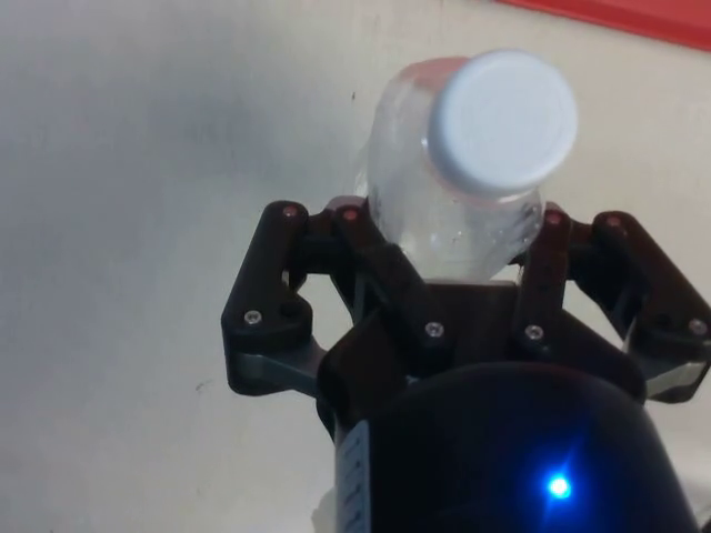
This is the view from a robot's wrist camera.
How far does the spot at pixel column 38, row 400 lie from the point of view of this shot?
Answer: Close to 19.6 in.
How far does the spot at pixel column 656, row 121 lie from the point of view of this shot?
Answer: Close to 17.4 in.
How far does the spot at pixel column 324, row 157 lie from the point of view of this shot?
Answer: Close to 16.4 in.
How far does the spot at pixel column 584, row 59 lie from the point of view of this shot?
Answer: Close to 16.1 in.
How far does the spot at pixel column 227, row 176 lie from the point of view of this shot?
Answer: Close to 16.3 in.
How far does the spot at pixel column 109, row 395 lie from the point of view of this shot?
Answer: Close to 19.9 in.
